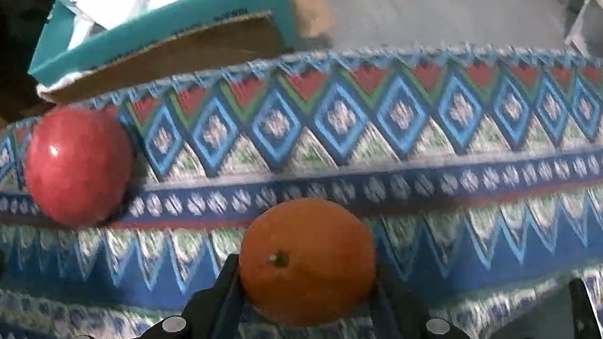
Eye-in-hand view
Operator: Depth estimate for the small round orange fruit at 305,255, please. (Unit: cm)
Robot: 9.0
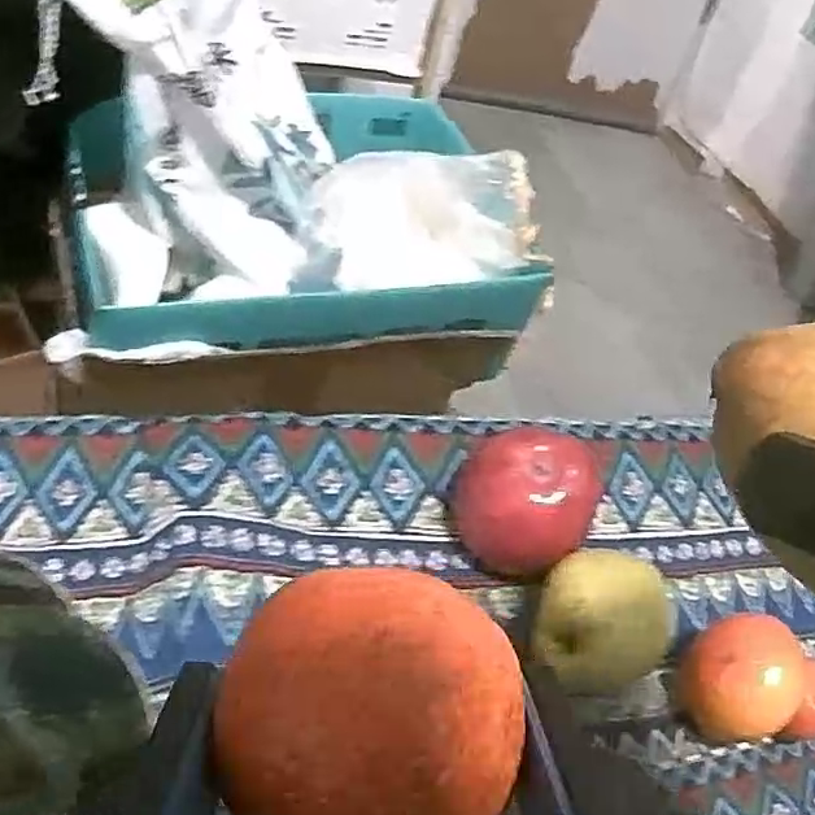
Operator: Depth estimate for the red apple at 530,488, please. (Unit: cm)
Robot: 36.4
